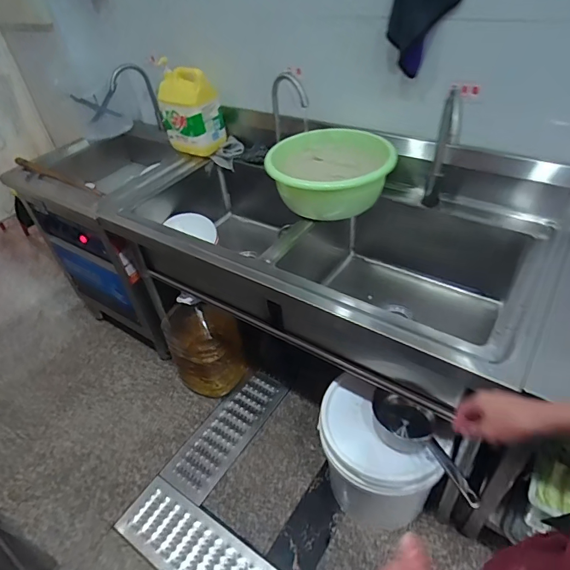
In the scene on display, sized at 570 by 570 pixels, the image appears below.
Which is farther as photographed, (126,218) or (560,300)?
(126,218)

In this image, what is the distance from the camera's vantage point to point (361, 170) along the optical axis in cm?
112.4

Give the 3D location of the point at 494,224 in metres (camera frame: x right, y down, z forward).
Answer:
(0.544, -0.157, 1.086)

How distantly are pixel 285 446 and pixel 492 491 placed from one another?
676 mm

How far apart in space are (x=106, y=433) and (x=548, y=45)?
178.4 centimetres

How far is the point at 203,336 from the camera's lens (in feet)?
5.092

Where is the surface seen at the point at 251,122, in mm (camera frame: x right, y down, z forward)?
(-112, -551, 1413)

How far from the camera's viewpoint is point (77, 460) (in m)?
1.534

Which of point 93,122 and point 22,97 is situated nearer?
point 93,122

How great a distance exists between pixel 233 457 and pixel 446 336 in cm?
97.7

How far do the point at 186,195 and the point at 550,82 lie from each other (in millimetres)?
1170

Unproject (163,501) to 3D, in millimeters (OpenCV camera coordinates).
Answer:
(-401, 716, 1383)

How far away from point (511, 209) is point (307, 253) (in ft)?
1.941

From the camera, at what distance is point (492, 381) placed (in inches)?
29.14

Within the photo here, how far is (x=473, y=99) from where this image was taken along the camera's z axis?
1.052 m

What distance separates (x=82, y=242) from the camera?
150.7 centimetres

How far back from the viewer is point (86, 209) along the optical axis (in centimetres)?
131.1

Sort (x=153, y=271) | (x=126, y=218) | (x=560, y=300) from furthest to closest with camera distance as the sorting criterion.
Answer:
1. (x=153, y=271)
2. (x=126, y=218)
3. (x=560, y=300)

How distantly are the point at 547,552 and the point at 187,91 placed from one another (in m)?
1.407

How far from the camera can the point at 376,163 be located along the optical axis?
116.4 centimetres

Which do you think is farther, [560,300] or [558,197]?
[558,197]

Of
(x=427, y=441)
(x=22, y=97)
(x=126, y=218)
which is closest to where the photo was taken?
(x=427, y=441)

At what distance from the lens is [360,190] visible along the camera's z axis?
1.027m
